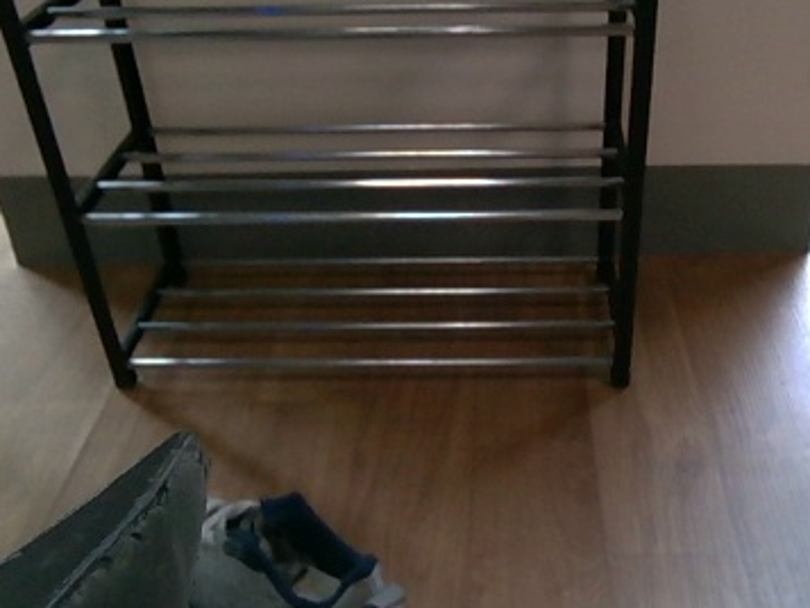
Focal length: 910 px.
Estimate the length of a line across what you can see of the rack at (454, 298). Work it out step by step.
Physical size ≈ 50.4 cm
Opposite edges: (7, 47), (654, 47)
Size in the image = 654 - 7 = 647 px
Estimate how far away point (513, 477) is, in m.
0.791
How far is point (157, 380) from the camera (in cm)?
90.0
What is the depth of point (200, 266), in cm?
109.2
